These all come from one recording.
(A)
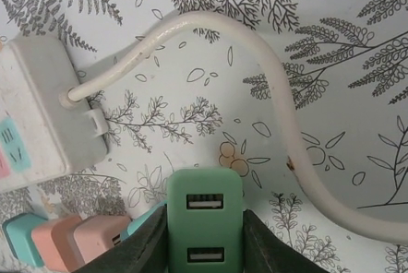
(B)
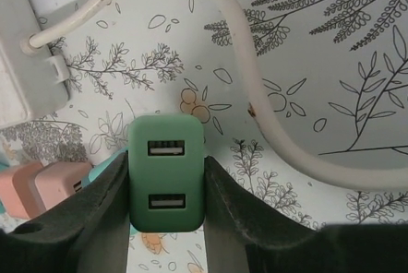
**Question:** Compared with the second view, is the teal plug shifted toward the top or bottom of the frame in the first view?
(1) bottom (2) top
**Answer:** 1

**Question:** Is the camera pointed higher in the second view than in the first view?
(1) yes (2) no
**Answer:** 2

